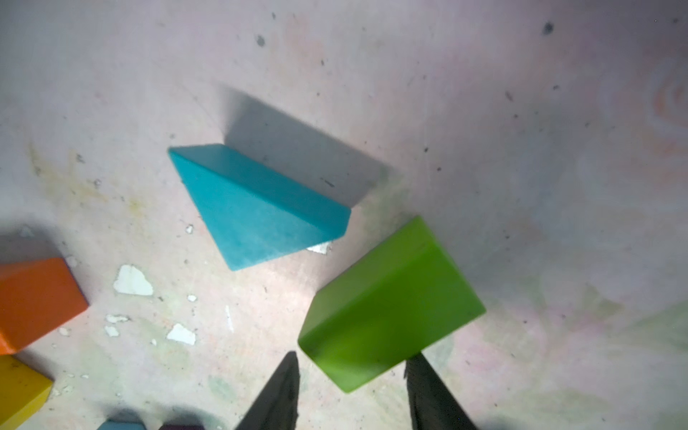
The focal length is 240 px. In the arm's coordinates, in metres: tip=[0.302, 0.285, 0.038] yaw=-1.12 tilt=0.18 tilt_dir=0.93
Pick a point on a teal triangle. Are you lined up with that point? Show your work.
Teal triangle: pixel (256, 208)
Going straight down, the gripper lands at: (346, 357)
Gap right in the picture ~ -0.028 m
Gap up in the picture ~ 0.058 m
Picture right, in the arm's axes = (cos(yaw), sin(yaw)) = (cos(-1.12), sin(-1.12)) = (0.436, -0.900)
Picture up, in the arm's axes = (-sin(yaw), cos(yaw)) = (0.900, 0.436)
Move = gap right * picture right + gap up * picture up = -0.028 * (0.436, -0.900) + 0.058 * (0.900, 0.436) = (0.040, 0.050) m
New position = tip + move = (0.302, 0.285) + (0.040, 0.050) = (0.342, 0.335) m
Length of the move = sqrt(0.040**2 + 0.050**2) = 0.064 m
Lined up (within 0.02 m)? 0.064 >= 0.02, so no
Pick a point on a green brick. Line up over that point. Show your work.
Green brick: pixel (391, 309)
Going straight down, the gripper lands at: (346, 357)
Gap right in the picture ~ 0.015 m
Gap up in the picture ~ 0.026 m
Picture right, in the arm's axes = (cos(yaw), sin(yaw)) = (cos(-1.12), sin(-1.12)) = (0.436, -0.900)
Picture up, in the arm's axes = (-sin(yaw), cos(yaw)) = (0.900, 0.436)
Move = gap right * picture right + gap up * picture up = 0.015 * (0.436, -0.900) + 0.026 * (0.900, 0.436) = (0.030, -0.002) m
New position = tip + move = (0.302, 0.285) + (0.030, -0.002) = (0.332, 0.283) m
Length of the move = sqrt(0.030**2 + (-0.002)**2) = 0.030 m
Lined up to begin with (within 0.02 m)? 0.030 >= 0.02, so no
